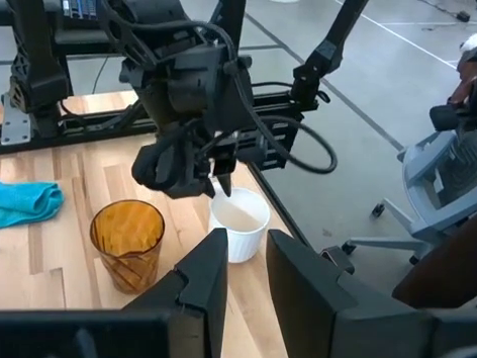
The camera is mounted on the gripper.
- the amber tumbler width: 8.4 centimetres
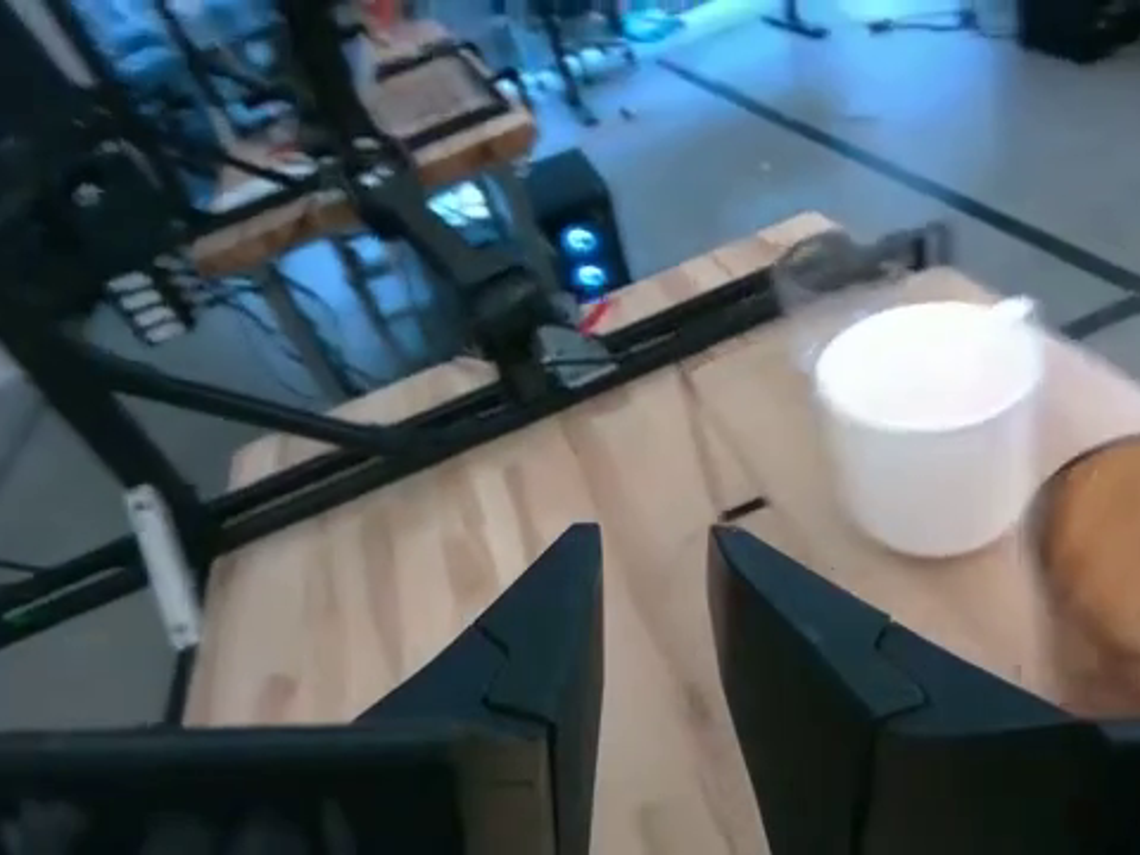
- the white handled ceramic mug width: 8.3 centimetres
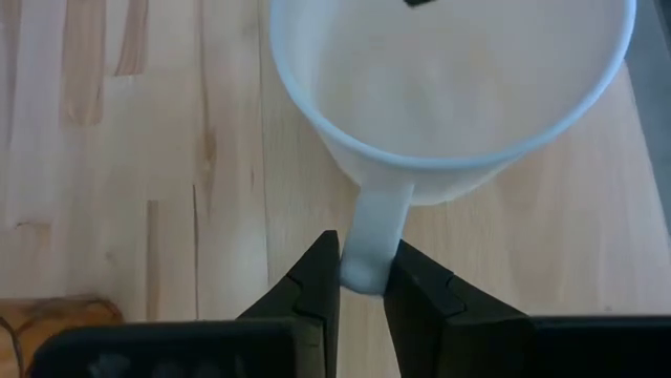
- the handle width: 1.3 centimetres
